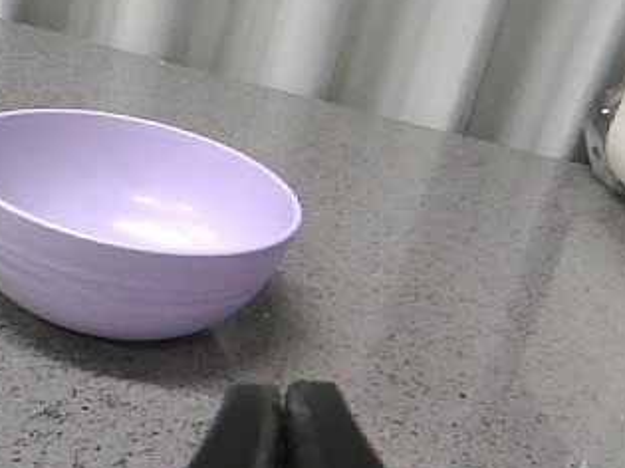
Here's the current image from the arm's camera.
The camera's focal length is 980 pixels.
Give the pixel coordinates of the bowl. column 127, row 219
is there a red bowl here nope
